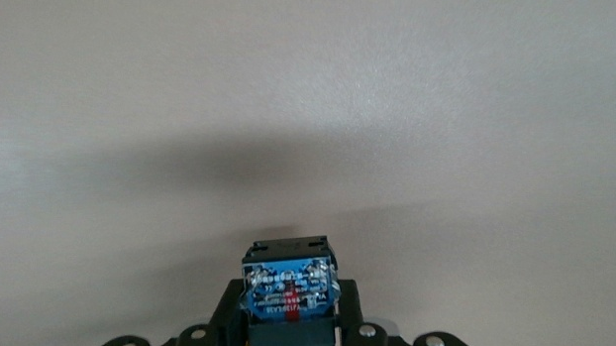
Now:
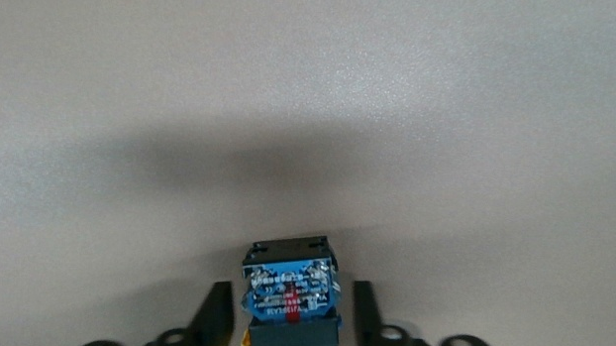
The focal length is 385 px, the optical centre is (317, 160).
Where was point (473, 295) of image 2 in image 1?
[468, 287]
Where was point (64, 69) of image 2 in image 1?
[152, 92]
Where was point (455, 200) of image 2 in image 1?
[456, 210]
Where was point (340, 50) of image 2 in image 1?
[371, 87]
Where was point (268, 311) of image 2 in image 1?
moved
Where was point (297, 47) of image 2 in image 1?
[338, 83]
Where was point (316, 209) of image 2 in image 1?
[346, 212]
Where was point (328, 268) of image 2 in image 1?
moved
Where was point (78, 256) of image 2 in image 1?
[153, 242]
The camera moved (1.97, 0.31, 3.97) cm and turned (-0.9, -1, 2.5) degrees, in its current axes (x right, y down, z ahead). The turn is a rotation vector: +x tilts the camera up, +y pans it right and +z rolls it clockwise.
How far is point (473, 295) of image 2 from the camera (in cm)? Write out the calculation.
Same point in image 1: (468, 287)
Lens distortion: small
Without the rotation = (468, 287) rotated by (0.9, 1, -2.5) degrees = (480, 274)
Parallax in y = 274 - 295 = -21 px
Pixels from centre = 274 - 160 = 114 px
Depth = (focal length * move down - pixels from centre * move ahead) / parallax = (385 * 0.31 - 114 * 3.97) / (-21) = (119.35 - 452.58) / (-21) = -333.23 / (-21) = 15.9 cm
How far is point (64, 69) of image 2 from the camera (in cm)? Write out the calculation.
Same point in image 1: (152, 92)
Lens distortion: small
Without the rotation = (152, 92) rotated by (0.9, 1, -2.5) degrees = (157, 93)
Parallax in x = 157 - 64 = 93 px
Pixels from centre = 157 - 317 = -160 px
Depth = (focal length * move right - pixels from centre * move ahead) / parallax = (385 * 1.97 - (-160) * 3.97) / 93 = (758.45 - (-635.2)) / 93 = 1393.65 / 93 = 15.0 cm
